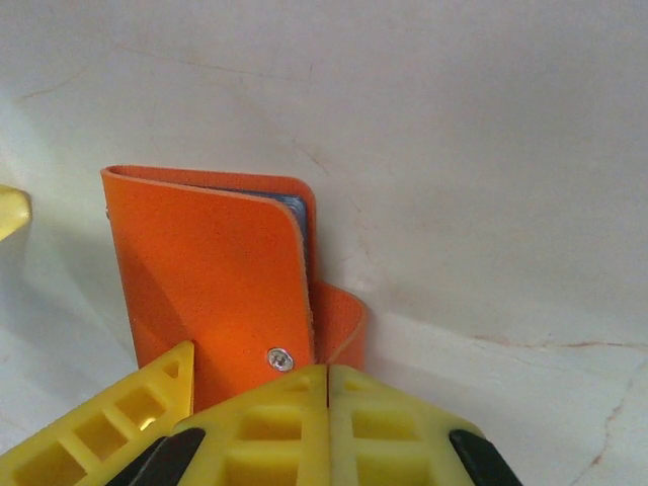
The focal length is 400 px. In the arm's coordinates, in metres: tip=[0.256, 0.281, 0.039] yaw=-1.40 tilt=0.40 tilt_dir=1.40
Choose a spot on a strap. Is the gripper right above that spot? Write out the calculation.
Strap: at (343, 324)
Spot straight below the gripper: (350, 347)
Gap right in the image ≈ -0.004 m
Gap up in the image ≈ 0.004 m
Image right, in the arm's axes = (cos(yaw), sin(yaw)) = (cos(-1.40), sin(-1.40)) = (0.170, -0.985)
Image up, in the arm's axes = (-sin(yaw), cos(yaw)) = (0.985, 0.170)
Move = gap right × image right + gap up × image up = -0.004 × (0.170, -0.985) + 0.004 × (0.985, 0.170) = (0.003, 0.005) m
Target = tip + move = (0.256, 0.281) + (0.003, 0.005) = (0.259, 0.286) m
Length of the move = √(0.003² + 0.005²) = 0.006 m
Lined up (within 0.02 m)? 0.006 < 0.02, so yes
